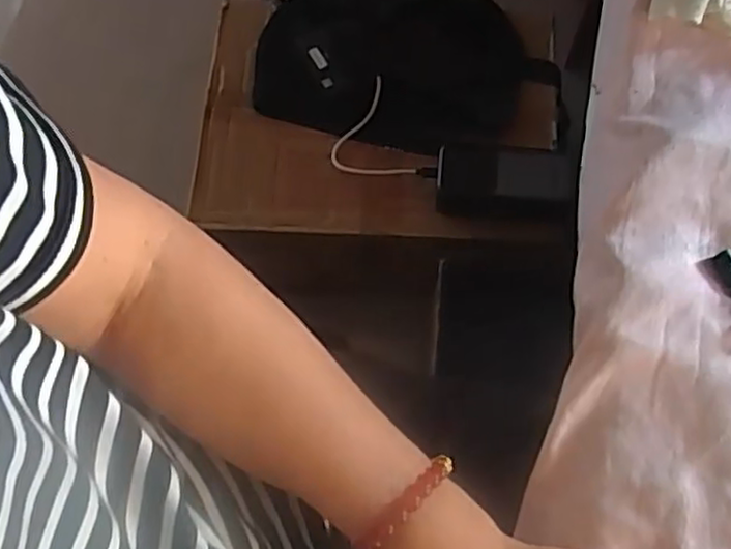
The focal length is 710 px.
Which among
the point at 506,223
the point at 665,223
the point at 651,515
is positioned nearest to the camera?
the point at 651,515

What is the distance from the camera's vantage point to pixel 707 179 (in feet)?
1.28

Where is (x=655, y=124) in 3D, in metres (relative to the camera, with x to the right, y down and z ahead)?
(0.168, -0.087, 0.404)

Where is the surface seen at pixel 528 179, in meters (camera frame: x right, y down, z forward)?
(0.154, -0.090, 0.667)

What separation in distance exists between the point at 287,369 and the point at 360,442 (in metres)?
0.05

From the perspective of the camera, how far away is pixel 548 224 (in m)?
0.69

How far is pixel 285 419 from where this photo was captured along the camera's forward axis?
0.31 metres

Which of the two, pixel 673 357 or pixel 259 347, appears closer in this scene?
pixel 259 347

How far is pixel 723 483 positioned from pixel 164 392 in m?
0.27

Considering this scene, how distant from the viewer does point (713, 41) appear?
0.43m

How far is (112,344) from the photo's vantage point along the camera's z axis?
1.020 feet

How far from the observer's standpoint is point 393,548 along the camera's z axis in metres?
0.30

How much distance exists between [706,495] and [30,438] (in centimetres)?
30.4

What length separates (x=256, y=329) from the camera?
1.050ft

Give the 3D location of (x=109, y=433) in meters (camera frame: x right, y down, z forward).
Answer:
(-0.101, 0.063, 0.288)

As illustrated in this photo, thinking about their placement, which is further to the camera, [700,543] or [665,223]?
[665,223]

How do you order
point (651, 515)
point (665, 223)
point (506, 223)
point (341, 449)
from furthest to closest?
point (506, 223)
point (665, 223)
point (651, 515)
point (341, 449)

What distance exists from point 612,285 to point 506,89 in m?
0.44

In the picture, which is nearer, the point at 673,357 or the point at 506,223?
the point at 673,357

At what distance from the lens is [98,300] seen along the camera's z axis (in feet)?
0.98

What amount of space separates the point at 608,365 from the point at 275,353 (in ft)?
0.56

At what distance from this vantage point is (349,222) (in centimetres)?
71.8

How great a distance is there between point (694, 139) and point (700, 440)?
0.17 meters
